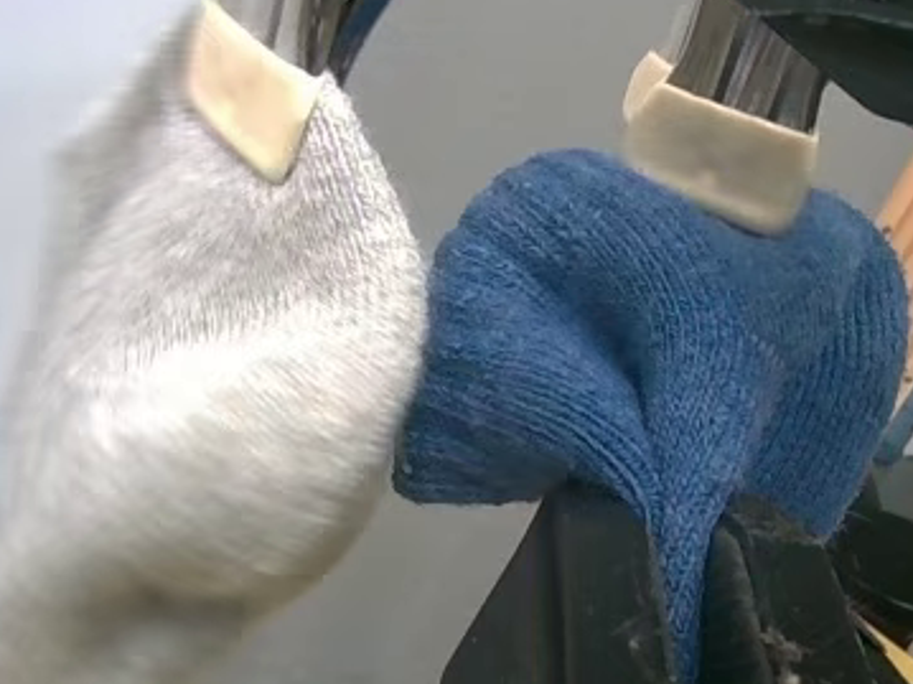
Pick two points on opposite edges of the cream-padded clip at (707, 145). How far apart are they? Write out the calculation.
True span: about 2.2 cm
Edges: (624, 103), (805, 195)
Span in pixels = sqrt((805 - 624)^2 + (195 - 103)^2) = 203 px
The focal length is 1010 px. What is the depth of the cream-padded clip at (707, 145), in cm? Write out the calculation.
Depth = focal length * true span / span in pixels = 1010 * 2.2 / 203 = 10.9 cm
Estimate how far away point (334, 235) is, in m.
0.096
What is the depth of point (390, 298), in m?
0.096
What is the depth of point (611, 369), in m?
0.092
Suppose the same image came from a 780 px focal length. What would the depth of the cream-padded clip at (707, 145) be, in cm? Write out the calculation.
Depth = focal length * true span / span in pixels = 780 * 2.2 / 203 = 8.5 cm
